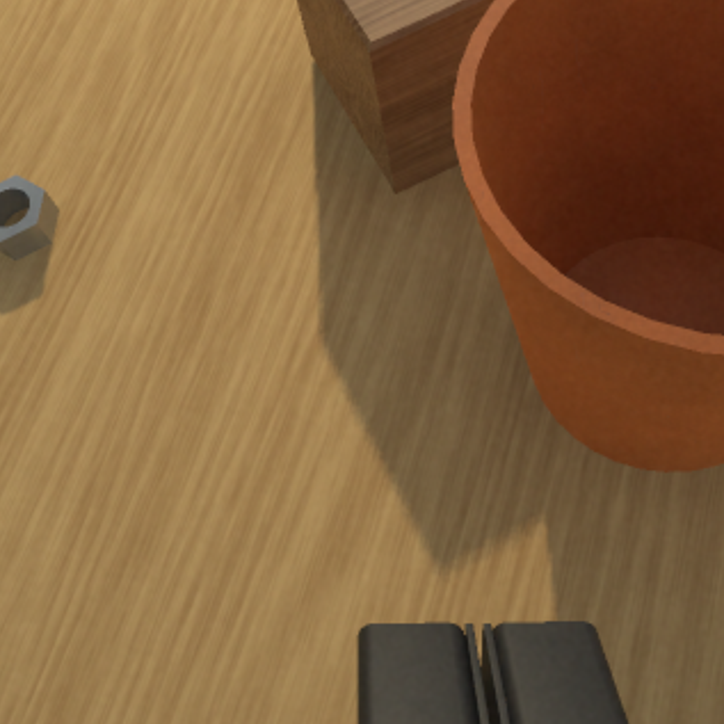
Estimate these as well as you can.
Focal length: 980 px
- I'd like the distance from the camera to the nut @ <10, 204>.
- Approximately 27.5 centimetres.
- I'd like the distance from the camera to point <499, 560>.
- Approximately 21.9 centimetres.
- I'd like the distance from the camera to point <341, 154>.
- Approximately 27.2 centimetres.
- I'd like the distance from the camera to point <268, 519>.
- Approximately 23.1 centimetres.
